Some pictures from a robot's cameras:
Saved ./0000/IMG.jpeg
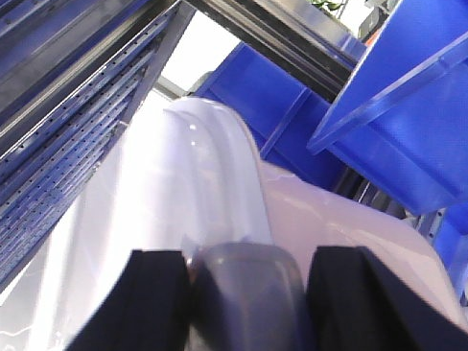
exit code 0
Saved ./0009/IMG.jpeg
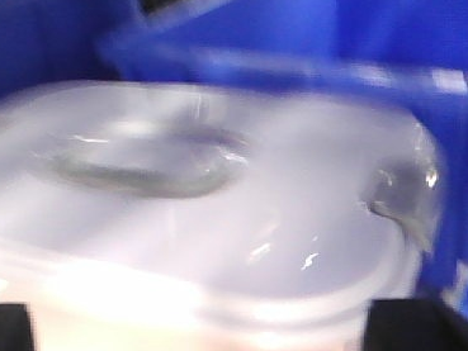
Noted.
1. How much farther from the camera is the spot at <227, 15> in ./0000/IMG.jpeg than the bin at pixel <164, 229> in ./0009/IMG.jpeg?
21.4 in
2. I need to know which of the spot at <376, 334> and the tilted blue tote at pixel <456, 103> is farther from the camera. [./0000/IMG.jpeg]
The tilted blue tote at pixel <456, 103>
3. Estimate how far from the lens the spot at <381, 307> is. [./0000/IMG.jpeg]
About 3.5 in
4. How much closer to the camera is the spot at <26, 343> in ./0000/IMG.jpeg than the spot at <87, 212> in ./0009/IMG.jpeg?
5.0 in
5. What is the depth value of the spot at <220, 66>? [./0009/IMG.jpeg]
About 18.4 in
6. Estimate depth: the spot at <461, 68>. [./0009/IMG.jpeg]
About 32.2 in
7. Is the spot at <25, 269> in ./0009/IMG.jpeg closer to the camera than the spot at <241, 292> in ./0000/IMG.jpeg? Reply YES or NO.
NO
